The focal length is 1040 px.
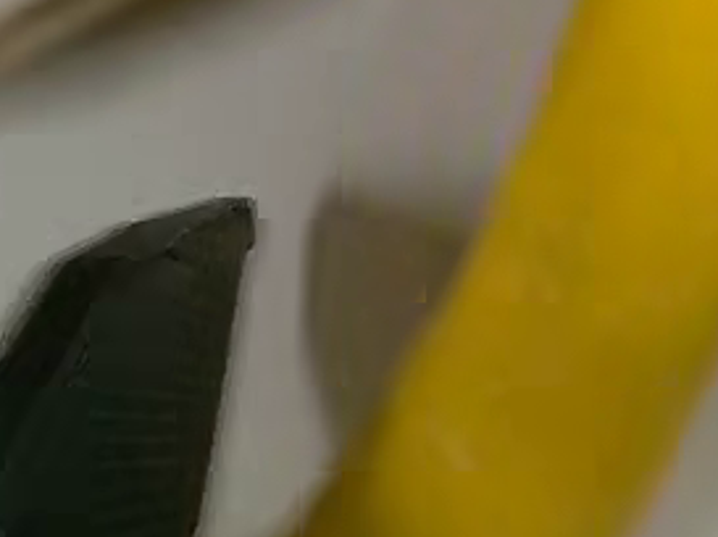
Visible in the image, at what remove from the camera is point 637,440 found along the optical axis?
0.09 meters

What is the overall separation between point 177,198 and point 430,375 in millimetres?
37

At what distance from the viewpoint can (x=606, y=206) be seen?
0.09 metres

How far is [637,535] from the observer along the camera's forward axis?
94mm

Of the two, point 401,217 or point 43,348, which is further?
point 401,217

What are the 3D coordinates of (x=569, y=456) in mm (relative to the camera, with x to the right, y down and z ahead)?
(17, 15, 83)

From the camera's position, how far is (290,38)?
0.349ft

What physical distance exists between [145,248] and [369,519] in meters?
0.03

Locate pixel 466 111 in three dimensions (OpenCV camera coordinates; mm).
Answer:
(11, -16, 102)

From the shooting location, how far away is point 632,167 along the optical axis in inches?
3.35

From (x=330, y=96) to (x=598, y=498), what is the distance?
0.156 feet

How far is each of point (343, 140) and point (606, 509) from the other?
4.4 cm

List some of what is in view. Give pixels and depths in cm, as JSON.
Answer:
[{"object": "banana", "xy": [590, 338], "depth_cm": 8.5}]

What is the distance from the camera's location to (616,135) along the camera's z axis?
0.09m

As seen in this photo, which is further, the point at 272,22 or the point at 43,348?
the point at 272,22

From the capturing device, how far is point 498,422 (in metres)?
0.08

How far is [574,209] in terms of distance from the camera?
86 millimetres
